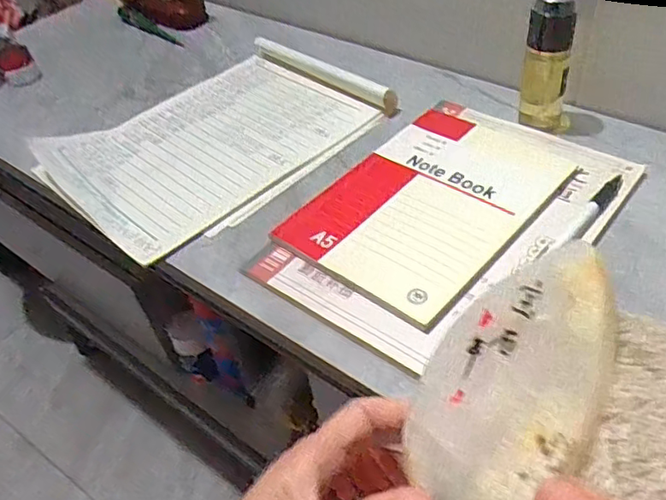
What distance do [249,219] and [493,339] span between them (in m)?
0.272

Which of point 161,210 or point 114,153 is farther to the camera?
point 114,153

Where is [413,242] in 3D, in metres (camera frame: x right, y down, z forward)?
(0.055, -0.005, 0.413)

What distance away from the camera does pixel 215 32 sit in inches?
29.62

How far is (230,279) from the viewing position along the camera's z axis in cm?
42.9

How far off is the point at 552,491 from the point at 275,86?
517 mm

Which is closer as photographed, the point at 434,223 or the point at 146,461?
the point at 434,223

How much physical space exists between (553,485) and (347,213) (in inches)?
11.34

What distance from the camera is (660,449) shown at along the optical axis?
0.182m

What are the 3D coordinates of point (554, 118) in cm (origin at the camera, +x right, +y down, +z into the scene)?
(19.0, -11.2, 50.6)

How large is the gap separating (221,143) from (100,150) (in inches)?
4.43

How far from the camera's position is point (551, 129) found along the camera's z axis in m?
0.509

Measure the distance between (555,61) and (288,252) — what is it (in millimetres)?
266

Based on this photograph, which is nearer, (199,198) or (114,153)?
(199,198)

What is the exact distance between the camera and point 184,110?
616 millimetres

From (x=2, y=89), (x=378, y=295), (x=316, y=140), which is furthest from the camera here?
(x=2, y=89)

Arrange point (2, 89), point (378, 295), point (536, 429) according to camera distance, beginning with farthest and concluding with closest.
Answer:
point (2, 89), point (378, 295), point (536, 429)

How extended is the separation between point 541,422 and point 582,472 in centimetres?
2.0

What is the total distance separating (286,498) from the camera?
24.1 centimetres

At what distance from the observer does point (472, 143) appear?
19.16 inches

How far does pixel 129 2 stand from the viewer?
818mm

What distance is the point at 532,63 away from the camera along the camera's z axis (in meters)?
0.485

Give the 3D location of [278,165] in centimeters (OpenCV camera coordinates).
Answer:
(-4.7, -7.3, 52.8)
